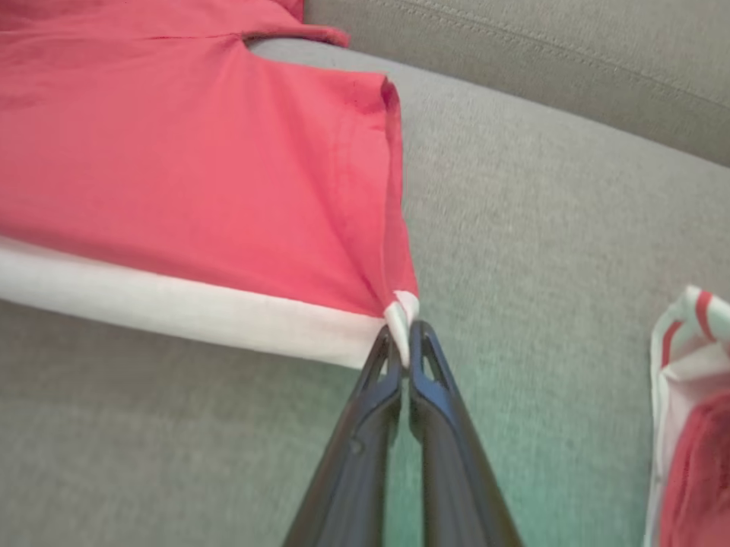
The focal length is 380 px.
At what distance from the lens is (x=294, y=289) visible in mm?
126

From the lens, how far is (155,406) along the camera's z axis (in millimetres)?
121

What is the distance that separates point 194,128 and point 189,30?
8.2 cm

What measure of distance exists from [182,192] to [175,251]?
0.094ft

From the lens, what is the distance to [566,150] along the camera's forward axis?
0.199 metres

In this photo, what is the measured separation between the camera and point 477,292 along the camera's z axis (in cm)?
14.6

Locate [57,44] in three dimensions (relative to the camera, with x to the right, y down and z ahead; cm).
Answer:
(-14.7, -11.0, 19.4)

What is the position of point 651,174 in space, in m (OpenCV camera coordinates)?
(0.159, -0.056, 0.197)

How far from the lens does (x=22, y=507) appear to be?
10.8cm

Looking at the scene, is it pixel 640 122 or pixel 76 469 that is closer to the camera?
pixel 76 469

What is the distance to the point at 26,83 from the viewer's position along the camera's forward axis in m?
0.178

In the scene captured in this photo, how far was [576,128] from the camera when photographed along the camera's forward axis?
211 millimetres

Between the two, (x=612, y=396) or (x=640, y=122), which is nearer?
(x=612, y=396)

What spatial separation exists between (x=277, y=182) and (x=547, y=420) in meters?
0.135

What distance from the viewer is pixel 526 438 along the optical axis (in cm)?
12.0

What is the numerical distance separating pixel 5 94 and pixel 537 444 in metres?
0.258

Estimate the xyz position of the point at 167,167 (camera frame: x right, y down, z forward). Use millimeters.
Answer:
(-76, -41, 156)

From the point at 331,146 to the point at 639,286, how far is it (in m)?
0.145

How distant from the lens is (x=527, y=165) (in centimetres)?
18.8

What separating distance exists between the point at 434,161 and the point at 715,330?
13.3 cm

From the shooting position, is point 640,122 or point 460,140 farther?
point 640,122

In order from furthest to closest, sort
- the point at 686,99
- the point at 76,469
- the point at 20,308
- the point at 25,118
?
the point at 686,99 > the point at 25,118 > the point at 20,308 > the point at 76,469

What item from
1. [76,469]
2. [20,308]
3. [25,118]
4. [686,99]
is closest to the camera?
[76,469]
